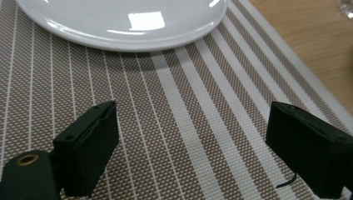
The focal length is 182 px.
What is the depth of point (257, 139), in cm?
13.1
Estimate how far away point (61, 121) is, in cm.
11.5
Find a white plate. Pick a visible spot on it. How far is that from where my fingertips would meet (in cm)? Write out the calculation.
Where the fingertips would meet: pixel (191, 111), depth: about 11.4 cm
White plate: pixel (125, 21), depth: about 16.9 cm
Forward = object depth - fingertip depth = 16.9 - 11.4 = 5.5 cm
Right of the fingertips: about -5.7 cm
Down from the fingertips: about -8.1 cm
Total distance = sqrt(forward^2 + right^2 + down^2) = sqrt(5.5^2 + (-5.7)^2 + (-8.1)^2) = 11.3 cm
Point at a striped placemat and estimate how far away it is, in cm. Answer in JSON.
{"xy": [175, 137], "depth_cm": 12.2}
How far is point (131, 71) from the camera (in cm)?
14.5
